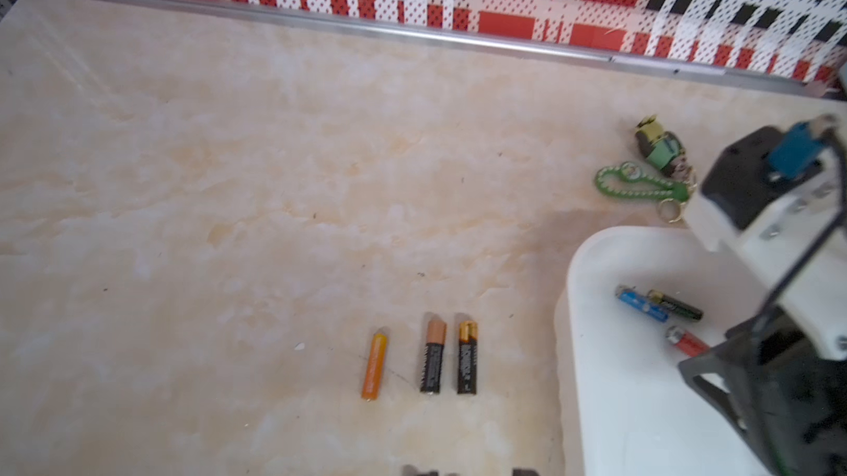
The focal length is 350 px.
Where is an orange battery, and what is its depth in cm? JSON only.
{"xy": [375, 364], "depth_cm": 24.4}
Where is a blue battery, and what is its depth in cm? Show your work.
Location: (626, 292)
Endpoints: (617, 289), (667, 319)
Size in pixels = √((667 − 617)² + (319 − 289)²) = 58 px
Actual size ≈ 4.4 cm
Depth = focal length × actual size / size in pixels = 350 × 4.4 / 58 = 26.6 cm
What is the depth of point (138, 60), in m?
0.33
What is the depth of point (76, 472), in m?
0.21
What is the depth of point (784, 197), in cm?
15.0
